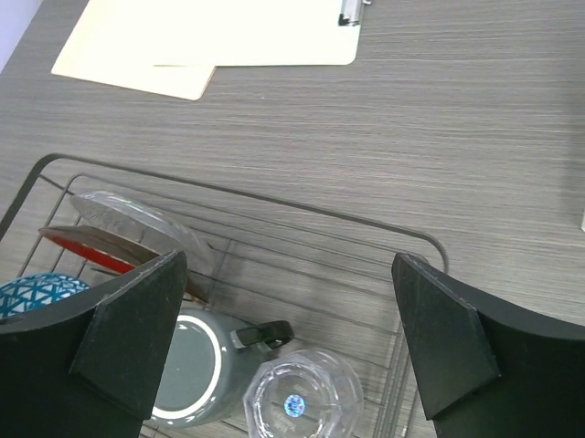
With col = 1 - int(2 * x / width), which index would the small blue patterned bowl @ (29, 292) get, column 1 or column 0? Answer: column 1
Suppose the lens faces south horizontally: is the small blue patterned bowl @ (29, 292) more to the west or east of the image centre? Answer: east
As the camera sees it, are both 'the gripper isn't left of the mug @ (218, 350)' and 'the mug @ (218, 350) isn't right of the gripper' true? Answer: yes
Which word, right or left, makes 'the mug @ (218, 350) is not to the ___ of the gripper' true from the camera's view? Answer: right
